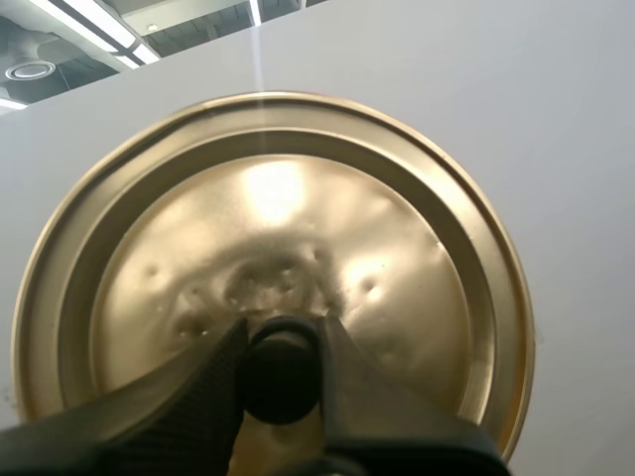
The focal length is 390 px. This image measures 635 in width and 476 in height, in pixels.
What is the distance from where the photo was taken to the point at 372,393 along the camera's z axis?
7.2 cm

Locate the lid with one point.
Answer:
[297,197]

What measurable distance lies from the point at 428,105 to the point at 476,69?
0.164 ft

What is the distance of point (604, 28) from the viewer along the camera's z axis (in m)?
0.30

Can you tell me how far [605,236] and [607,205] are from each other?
0.02 meters

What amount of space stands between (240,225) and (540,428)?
0.25 metres

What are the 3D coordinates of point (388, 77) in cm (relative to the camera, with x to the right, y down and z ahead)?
(4.8, -12.1, 29.2)

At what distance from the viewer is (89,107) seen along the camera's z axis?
27.8 cm

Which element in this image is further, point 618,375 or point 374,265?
point 618,375

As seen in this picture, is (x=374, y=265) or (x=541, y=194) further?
(x=541, y=194)

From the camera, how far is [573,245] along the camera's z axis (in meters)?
0.28

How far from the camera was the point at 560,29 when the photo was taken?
0.993ft

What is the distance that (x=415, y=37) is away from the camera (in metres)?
0.30

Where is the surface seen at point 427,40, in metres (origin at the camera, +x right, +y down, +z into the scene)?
(0.080, -0.153, 0.298)

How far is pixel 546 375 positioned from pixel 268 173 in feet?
0.80

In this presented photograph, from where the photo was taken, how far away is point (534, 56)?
0.30 metres

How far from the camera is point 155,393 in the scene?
0.07m

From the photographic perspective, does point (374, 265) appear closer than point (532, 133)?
Yes
